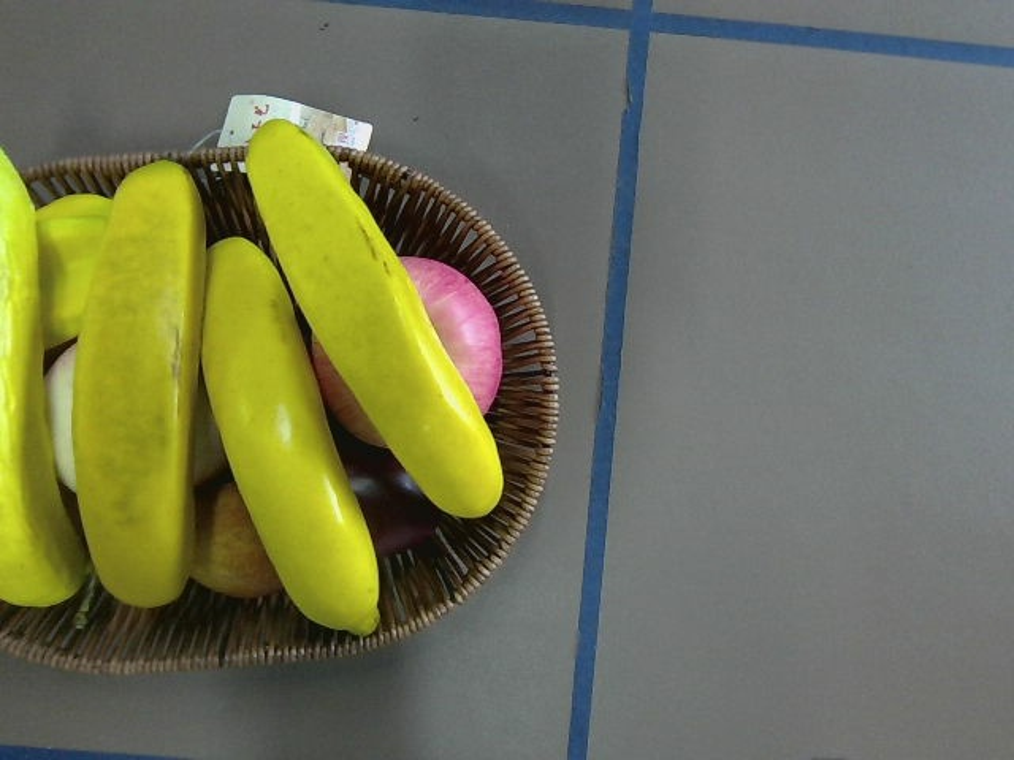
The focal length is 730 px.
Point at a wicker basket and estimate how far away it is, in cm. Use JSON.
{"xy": [202, 632], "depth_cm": 33.1}
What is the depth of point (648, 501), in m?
0.373
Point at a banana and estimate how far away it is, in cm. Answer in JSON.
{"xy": [259, 372], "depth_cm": 27.4}
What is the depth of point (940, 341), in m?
0.375
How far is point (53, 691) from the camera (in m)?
0.365
